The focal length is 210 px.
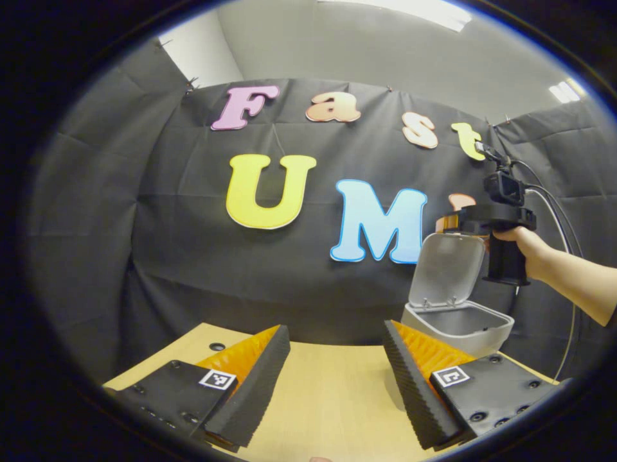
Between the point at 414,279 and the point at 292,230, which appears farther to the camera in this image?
the point at 292,230

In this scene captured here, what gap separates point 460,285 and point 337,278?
440mm

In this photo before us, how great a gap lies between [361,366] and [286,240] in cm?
59.1

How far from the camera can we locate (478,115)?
0.94 m

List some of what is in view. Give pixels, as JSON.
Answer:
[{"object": "desk", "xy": [334, 398]}, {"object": "bin", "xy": [459, 327]}]

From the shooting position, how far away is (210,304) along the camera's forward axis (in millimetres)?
757

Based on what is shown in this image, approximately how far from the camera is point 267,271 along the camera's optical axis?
2.483 ft

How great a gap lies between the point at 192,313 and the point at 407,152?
1310mm

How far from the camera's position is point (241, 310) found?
29.55 inches

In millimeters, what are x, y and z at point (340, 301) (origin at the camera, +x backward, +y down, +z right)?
(-736, 309, 119)

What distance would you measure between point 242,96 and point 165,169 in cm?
58.7

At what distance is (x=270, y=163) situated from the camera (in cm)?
81.6

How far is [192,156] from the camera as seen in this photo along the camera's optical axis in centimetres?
80.8

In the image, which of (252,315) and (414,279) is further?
(252,315)

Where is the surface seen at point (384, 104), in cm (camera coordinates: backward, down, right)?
(-86.4, -78.7, 38.2)

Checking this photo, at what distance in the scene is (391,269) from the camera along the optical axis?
29.48 inches

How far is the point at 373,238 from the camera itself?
762mm
